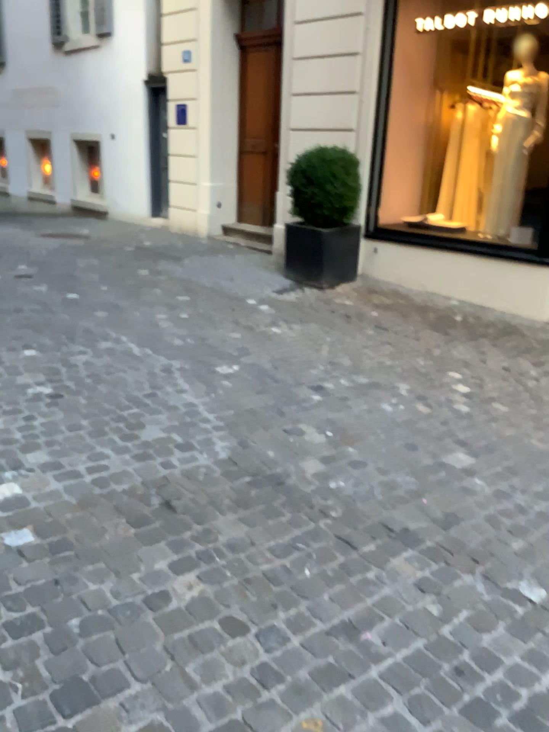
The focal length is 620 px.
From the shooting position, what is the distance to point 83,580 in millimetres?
1907

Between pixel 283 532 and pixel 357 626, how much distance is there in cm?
51

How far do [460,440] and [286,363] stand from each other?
4.37ft

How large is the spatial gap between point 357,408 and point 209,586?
184 centimetres

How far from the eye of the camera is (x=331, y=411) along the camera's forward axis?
3.51 metres

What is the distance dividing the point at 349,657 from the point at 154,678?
54 cm

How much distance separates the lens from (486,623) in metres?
1.96

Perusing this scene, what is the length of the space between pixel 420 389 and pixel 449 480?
1.28 meters

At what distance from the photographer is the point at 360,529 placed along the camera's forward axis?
2.39 metres

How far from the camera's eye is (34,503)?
2277 mm

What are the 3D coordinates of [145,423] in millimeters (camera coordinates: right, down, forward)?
(-632, 323, 3053)

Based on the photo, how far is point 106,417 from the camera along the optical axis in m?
3.06

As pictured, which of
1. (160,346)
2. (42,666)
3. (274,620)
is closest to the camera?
(42,666)

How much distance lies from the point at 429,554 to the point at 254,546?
651 millimetres

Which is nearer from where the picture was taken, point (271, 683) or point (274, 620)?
point (271, 683)

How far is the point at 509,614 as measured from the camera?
201 cm

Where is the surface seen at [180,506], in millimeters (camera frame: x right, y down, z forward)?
(-361, 574, 2389)

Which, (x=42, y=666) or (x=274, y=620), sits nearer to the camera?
(x=42, y=666)

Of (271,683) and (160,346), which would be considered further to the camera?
(160,346)

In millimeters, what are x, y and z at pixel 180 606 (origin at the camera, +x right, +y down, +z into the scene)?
(-281, 749, 1859)

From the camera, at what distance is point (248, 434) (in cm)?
310

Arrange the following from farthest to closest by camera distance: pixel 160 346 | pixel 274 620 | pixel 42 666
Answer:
1. pixel 160 346
2. pixel 274 620
3. pixel 42 666

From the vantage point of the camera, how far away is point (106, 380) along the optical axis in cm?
353
